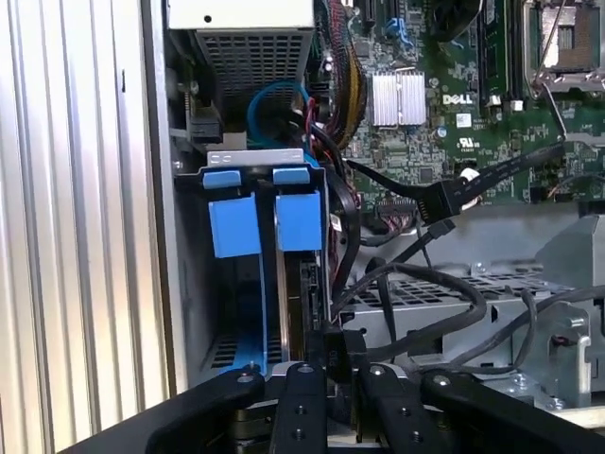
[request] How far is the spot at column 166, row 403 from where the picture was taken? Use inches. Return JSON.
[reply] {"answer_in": 3.7}
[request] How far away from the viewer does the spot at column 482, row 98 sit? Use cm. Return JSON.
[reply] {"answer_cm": 31.4}
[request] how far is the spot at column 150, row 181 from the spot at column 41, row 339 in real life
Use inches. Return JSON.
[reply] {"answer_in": 6.4}
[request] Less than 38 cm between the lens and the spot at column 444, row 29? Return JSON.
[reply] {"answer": true}
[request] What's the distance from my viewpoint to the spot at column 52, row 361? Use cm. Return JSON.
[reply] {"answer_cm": 31.5}
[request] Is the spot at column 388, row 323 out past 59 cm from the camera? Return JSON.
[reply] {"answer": false}
